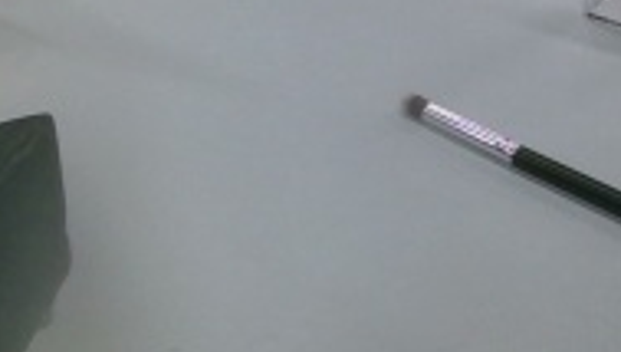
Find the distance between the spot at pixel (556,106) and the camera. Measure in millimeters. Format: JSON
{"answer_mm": 270}

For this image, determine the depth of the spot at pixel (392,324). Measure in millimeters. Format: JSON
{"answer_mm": 205}

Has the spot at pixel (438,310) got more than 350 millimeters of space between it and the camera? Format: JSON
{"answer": false}

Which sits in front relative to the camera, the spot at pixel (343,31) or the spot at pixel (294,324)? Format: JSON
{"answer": "spot at pixel (294,324)"}

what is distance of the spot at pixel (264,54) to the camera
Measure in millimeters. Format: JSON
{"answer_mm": 319}

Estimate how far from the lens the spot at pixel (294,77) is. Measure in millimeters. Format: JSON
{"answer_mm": 303}

